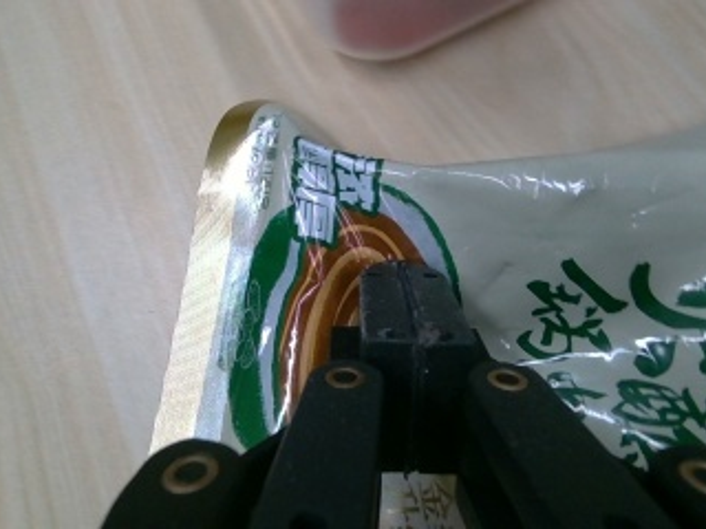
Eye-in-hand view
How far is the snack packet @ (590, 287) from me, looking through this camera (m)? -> 0.095 metres
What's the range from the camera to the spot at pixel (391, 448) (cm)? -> 7.8 centimetres
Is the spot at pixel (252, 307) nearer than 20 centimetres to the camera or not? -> Yes
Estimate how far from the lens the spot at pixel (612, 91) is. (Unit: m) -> 0.132 metres
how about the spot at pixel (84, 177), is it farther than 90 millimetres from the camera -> Yes
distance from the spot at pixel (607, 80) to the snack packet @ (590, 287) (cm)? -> 7.2 centimetres
